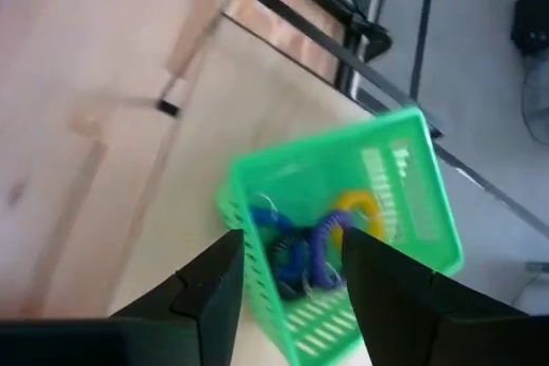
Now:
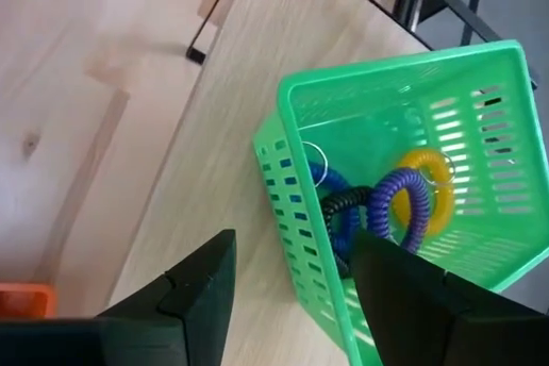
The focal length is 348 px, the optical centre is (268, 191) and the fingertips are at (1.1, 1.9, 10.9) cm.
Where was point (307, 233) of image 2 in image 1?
[257, 271]
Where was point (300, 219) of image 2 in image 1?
[251, 260]
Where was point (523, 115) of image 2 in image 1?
[427, 164]
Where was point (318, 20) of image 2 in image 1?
[267, 92]
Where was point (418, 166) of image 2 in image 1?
[352, 205]
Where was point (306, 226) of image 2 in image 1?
[256, 265]
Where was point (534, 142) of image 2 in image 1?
[437, 184]
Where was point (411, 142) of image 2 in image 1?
[346, 185]
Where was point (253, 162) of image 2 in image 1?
[218, 210]
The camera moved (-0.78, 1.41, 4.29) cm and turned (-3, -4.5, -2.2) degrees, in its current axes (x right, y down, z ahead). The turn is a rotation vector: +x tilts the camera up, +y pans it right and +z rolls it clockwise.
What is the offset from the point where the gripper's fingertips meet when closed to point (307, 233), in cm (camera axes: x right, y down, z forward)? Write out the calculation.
In image 1: (257, 271)
Lens distortion: small
Corrected for the turn = (257, 271) rotated by (3, 4.5, 2.2) degrees = (282, 252)
Parallax in x = 282 - 307 = -25 px
Pixels from centre = 282 - 268 = 14 px
Depth = (focal length · move right - pixels from centre · move ahead) / parallax = (348 · (-0.78) - 14 · 4.29) / (-25) = (-271.44 - 60.06) / (-25) = -331.5 / (-25) = 13.3 cm
Right of the camera = (x - centre x) · depth / focal length = (307 - 268) · 13.3 / 348 = 1.5 cm
Down from the camera = (y - centre y) · depth / focal length = (233 - 191) · 13.3 / 348 = 1.6 cm
From the fingertips = (right, down, depth) - fingertips = (1.5, 1.6, 13.3) - (1.1, 1.9, 10.9) = (0.4, -0.3, 2.4) cm
Between the fingers? no
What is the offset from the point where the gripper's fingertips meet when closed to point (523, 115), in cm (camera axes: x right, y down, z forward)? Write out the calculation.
In image 1: (427, 164)
Lens distortion: small
Corrected for the turn = (427, 164) rotated by (3, 4.5, 2.2) degrees = (464, 151)
Parallax in x = 464 - 523 = -59 px
Pixels from centre = 464 - 268 = 196 px
Depth = (focal length · move right - pixels from centre · move ahead) / parallax = (348 · (-0.78) - 196 · 4.29) / (-59) = (-271.44 - 840.84) / (-59) = -1112.28 / (-59) = 18.9 cm
Right of the camera ≈ 14.1 cm
Down from the camera ≈ -4.2 cm
From the fingertips = (right, down, depth) - fingertips = (14.1, -4.2, 18.9) - (1.1, 1.9, 10.9) = (13.0, -6.1, 8.0) cm
Between the fingers? no
